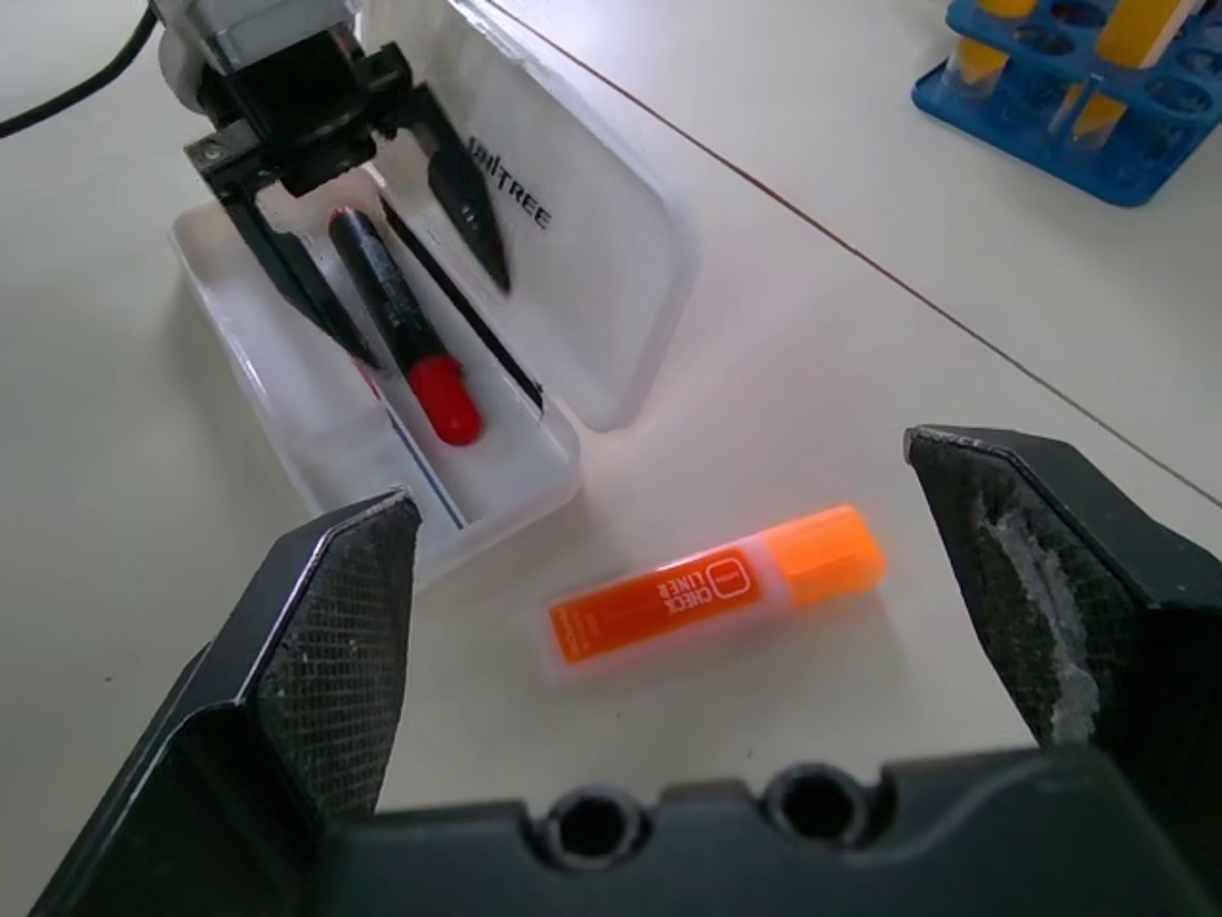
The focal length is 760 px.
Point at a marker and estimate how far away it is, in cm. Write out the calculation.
Pixel: (400, 327)
Endpoints: (384, 340), (425, 316)
Span in the image = √((425 − 384)² + (340 − 316)²) = 48 px
Physical span ≈ 1.7 cm
Depth = focal length × physical span / span in the image = 760 × 1.7 / 48 = 26.9 cm
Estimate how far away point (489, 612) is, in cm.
23.3
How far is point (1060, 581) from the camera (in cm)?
6.8
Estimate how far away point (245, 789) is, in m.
0.062
